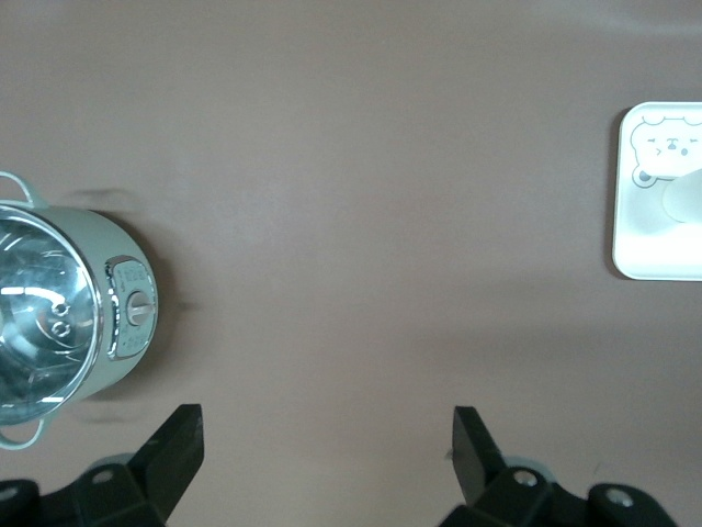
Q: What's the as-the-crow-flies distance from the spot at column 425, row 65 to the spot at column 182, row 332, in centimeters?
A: Straight line: 48.0 cm.
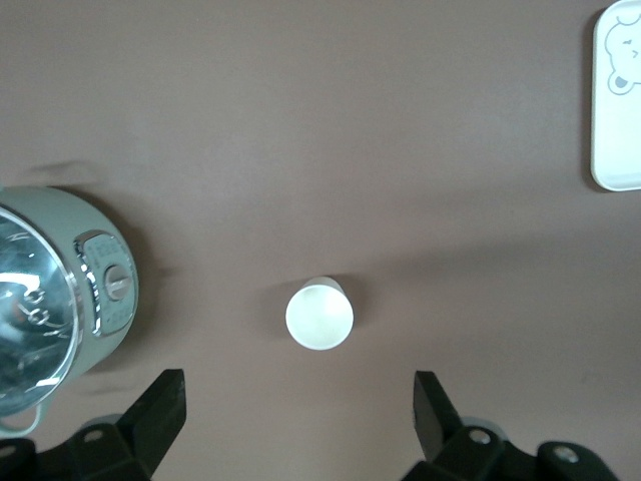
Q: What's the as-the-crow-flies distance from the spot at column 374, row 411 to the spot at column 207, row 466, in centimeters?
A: Straight line: 26.1 cm.
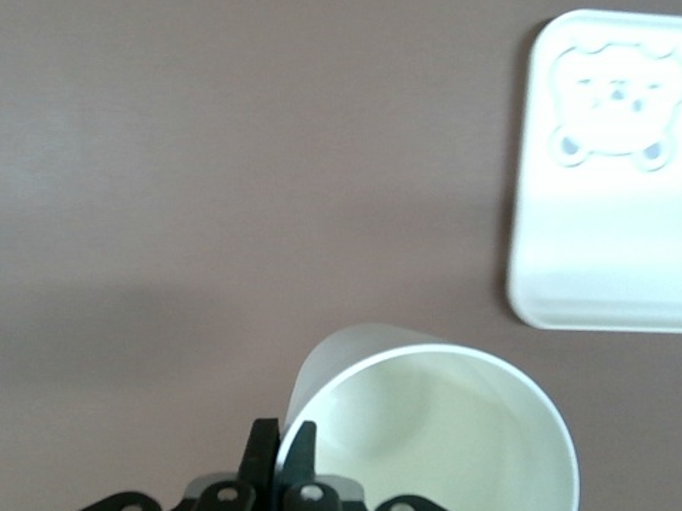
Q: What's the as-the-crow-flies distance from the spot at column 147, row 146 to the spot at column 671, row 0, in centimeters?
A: Straight line: 37.9 cm.
